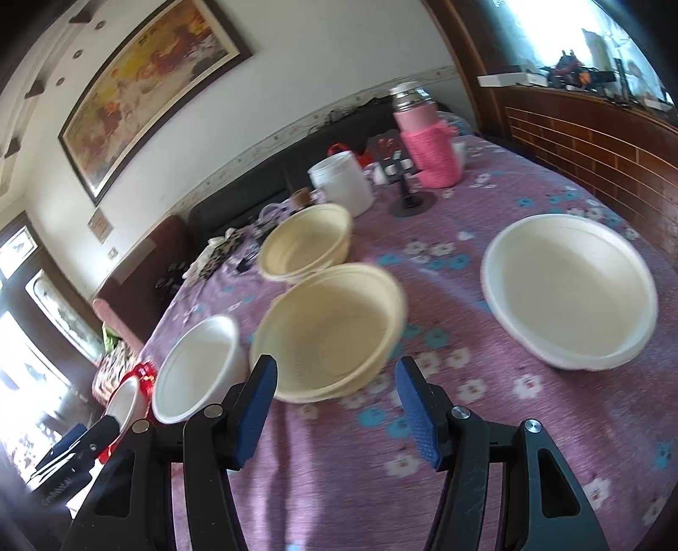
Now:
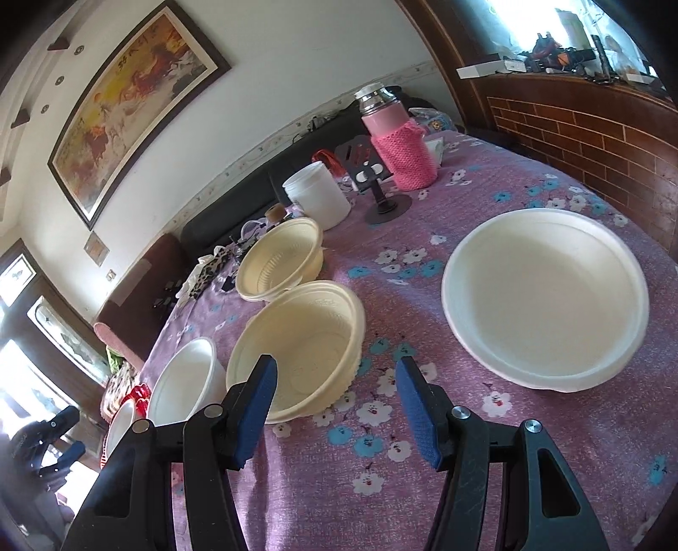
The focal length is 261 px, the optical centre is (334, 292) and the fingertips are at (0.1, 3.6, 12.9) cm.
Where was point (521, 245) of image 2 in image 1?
[547, 247]
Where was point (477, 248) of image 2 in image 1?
[509, 246]
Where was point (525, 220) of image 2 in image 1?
[552, 224]
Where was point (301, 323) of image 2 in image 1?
[330, 305]
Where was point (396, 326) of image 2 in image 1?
[429, 312]
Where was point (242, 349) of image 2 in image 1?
[268, 329]
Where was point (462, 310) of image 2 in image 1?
[498, 300]
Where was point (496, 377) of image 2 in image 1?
[529, 361]
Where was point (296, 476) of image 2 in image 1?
[325, 459]
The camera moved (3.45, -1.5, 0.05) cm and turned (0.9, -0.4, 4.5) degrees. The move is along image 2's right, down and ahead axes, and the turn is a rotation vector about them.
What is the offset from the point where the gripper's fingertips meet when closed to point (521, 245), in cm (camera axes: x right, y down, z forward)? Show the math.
Match in image 1: (547, 247)
Lens distortion: too large to triangulate
Depth by eye: about 17.3 cm
Right of the camera: about 15.5 cm
Down from the camera: about -3.9 cm
From the fingertips = (right, down, depth) - fingertips = (15.5, -3.9, 17.3) - (0.1, 3.6, 12.9) = (15.4, -7.5, 4.4) cm
Between the fingers? no
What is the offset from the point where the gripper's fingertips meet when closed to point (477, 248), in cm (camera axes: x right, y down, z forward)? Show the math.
Match in image 1: (509, 246)
Lens distortion: too large to triangulate
Depth by eye: about 17.8 cm
Right of the camera: about 11.0 cm
Down from the camera: about -3.4 cm
From the fingertips = (right, down, depth) - fingertips = (11.0, -3.4, 17.8) - (0.1, 3.6, 12.9) = (10.9, -7.0, 4.9) cm
Between the fingers? no
